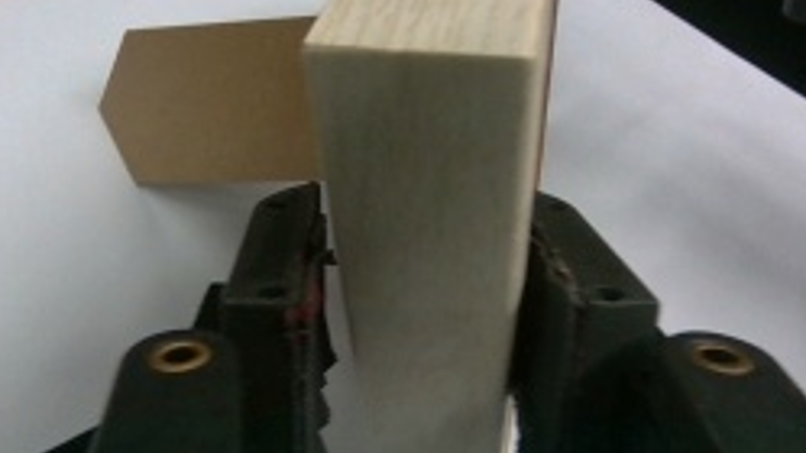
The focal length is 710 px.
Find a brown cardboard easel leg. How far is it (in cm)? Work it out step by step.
Position in the image: (208, 105)
Endpoints: (204, 25), (214, 183)
Span in the image = sqrt((214 - 204)^2 + (183 - 25)^2) = 158 px
Physical span ≈ 5.7 cm
Depth = focal length * physical span / span in the image = 710 * 5.7 / 158 = 25.6 cm
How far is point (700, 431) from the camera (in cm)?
6.1
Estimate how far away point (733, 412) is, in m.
0.062
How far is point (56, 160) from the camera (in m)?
0.282
